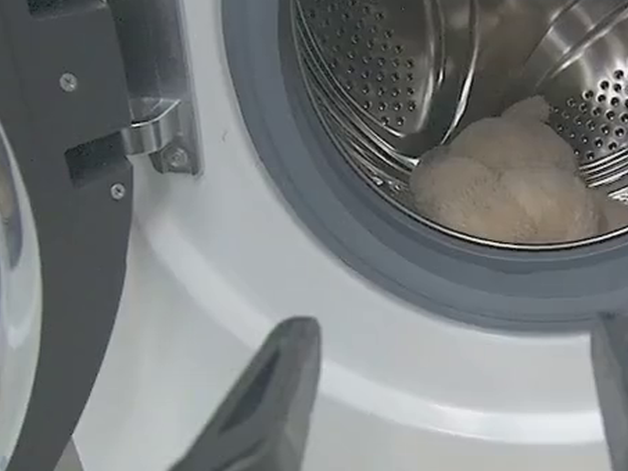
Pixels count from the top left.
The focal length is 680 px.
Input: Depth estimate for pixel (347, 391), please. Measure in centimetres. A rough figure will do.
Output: Approx. 45 cm.
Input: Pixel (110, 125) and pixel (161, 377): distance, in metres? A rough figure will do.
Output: Approx. 0.19 m.
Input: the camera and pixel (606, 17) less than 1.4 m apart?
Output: Yes.
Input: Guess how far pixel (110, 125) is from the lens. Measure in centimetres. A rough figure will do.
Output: Approx. 35 cm.
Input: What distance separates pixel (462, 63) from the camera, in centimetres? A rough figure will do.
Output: Approx. 71 cm.
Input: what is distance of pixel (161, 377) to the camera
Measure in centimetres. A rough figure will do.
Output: Approx. 47 cm.
